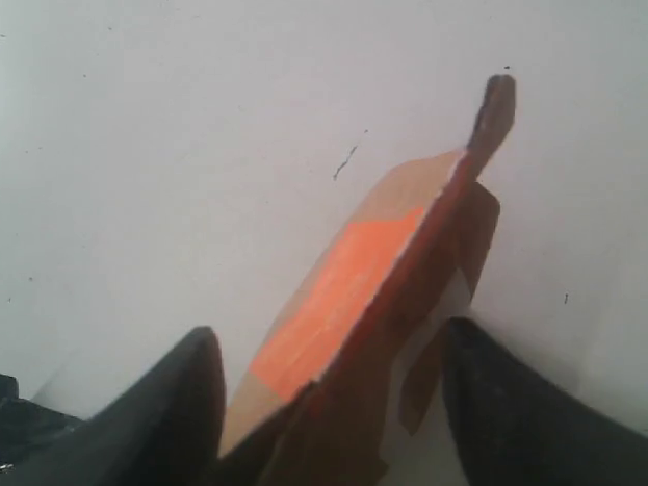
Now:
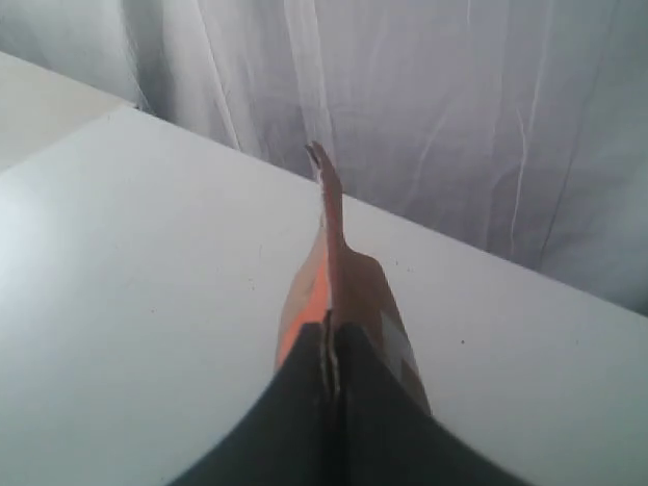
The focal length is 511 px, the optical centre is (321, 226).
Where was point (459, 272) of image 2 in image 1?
out of view
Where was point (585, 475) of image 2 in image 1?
out of view
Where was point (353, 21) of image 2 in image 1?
out of view
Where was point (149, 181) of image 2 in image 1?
out of view
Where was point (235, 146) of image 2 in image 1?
out of view
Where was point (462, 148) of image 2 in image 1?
out of view
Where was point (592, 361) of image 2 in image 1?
out of view
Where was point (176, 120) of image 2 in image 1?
out of view
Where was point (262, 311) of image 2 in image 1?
[183, 35]
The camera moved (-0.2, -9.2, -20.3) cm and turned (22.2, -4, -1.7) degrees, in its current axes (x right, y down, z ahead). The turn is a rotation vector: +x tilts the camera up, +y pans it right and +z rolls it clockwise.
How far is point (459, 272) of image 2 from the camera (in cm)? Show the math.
In image 1: out of view, so can't triangulate
Depth by eye ≈ 65.0 cm
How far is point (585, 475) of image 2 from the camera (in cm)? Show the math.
In image 1: out of view, so can't triangulate
Depth by eye ≈ 45.6 cm
